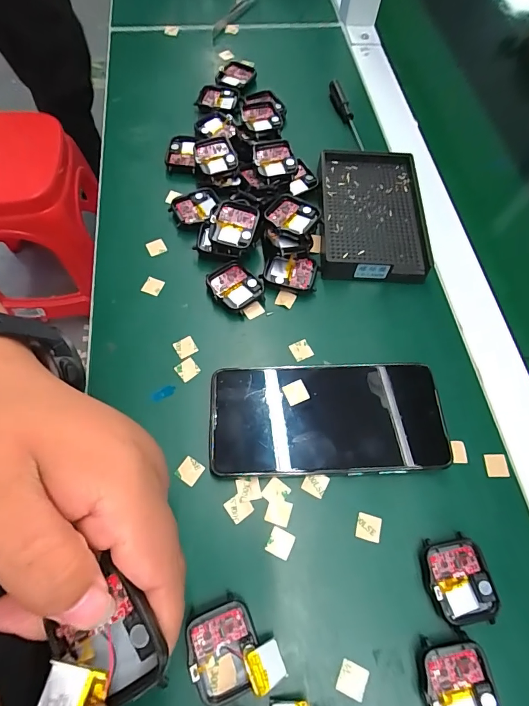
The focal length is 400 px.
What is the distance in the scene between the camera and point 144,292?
1.098 feet

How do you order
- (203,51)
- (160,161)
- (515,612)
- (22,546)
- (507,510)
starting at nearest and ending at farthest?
(22,546) → (515,612) → (507,510) → (160,161) → (203,51)

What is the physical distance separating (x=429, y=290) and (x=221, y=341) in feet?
0.605

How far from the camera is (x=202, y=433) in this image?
0.935 feet

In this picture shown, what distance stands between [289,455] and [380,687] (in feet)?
0.449

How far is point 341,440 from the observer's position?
0.271m

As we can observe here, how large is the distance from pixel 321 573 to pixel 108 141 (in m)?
0.450

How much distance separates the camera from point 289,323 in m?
0.329

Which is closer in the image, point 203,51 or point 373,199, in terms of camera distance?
point 373,199

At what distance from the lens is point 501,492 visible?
273mm

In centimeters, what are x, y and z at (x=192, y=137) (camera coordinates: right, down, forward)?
(-7.4, -21.9, 40.4)

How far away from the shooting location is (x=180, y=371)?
30.4cm

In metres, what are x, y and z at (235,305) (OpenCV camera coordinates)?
(-0.024, -0.038, 0.322)

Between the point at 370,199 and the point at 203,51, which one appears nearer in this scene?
the point at 370,199

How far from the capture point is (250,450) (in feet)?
0.882

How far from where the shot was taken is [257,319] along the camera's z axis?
32.8cm

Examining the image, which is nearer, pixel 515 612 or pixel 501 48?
pixel 515 612

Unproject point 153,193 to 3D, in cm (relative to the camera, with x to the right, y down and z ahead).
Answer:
(-10.8, -15.4, 38.5)

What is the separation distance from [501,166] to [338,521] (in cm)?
91.4

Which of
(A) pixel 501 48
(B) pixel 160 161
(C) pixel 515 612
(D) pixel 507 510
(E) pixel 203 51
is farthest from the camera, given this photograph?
(A) pixel 501 48

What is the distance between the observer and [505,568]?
0.829ft

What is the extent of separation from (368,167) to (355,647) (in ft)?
1.278
